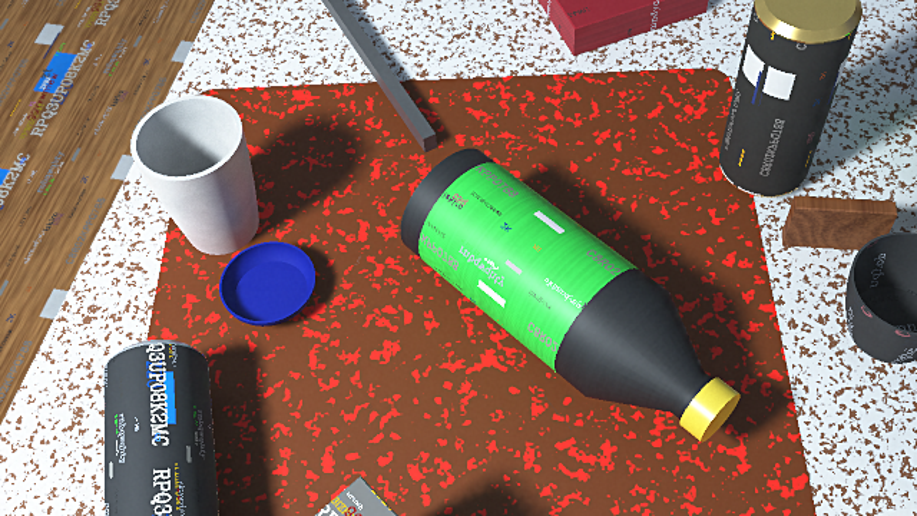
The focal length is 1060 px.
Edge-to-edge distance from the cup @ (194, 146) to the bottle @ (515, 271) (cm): 9 centimetres
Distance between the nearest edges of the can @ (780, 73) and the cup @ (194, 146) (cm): 27 centimetres
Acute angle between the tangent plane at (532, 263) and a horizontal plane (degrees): 21°
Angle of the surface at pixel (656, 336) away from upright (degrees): 61°
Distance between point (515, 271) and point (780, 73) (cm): 17 centimetres
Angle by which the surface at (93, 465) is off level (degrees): 0°
